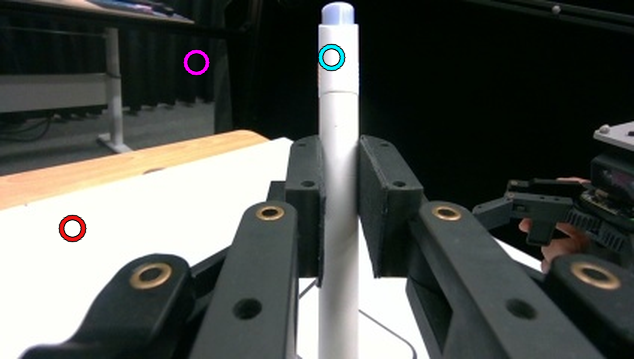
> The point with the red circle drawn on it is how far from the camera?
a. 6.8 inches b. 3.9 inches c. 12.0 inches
c
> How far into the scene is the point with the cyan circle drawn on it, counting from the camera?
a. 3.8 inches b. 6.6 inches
a
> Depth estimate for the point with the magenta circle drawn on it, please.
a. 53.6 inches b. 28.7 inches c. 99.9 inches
c
